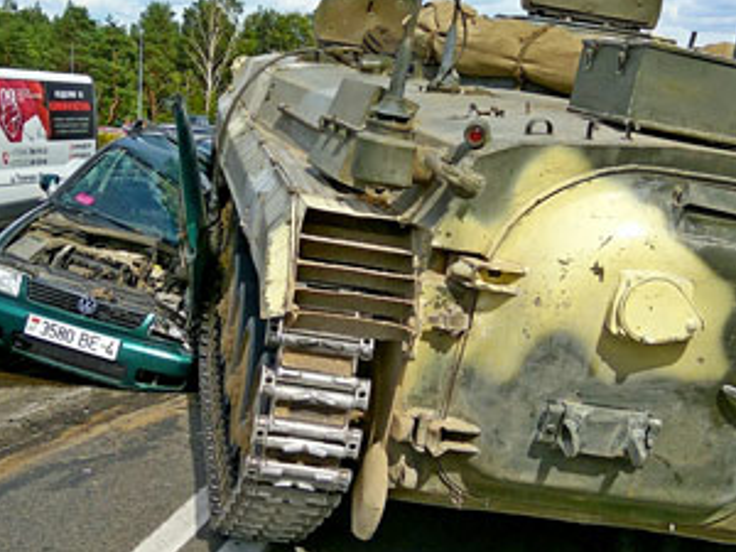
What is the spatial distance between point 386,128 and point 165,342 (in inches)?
130

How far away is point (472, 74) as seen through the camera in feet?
21.5

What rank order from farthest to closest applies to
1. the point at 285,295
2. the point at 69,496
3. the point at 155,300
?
the point at 155,300 > the point at 69,496 > the point at 285,295

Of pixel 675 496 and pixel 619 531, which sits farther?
pixel 619 531

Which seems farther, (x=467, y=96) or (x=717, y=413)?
(x=467, y=96)

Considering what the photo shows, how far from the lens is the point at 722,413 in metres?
4.09

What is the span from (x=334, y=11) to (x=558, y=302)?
17.3 feet

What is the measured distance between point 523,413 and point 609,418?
264mm

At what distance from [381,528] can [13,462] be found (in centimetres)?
177

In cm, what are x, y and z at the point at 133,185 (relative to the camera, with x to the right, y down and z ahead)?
(-162, -63, 840)

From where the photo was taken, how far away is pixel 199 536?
4.92 m

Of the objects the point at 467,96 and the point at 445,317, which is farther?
the point at 467,96

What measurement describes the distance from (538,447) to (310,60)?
4.85 metres

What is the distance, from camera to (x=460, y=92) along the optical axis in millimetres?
5678

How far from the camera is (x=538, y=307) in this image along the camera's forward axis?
3899mm

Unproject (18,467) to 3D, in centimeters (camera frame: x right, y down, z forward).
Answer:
(-163, 89, 562)

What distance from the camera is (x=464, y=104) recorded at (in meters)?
5.17

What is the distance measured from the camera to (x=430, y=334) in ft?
12.8

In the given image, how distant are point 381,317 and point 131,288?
12.1 ft

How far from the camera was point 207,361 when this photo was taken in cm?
663

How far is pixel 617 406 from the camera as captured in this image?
401cm

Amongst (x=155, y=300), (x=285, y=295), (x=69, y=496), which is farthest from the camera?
(x=155, y=300)

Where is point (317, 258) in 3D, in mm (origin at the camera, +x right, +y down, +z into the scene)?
(-158, -54, 3841)
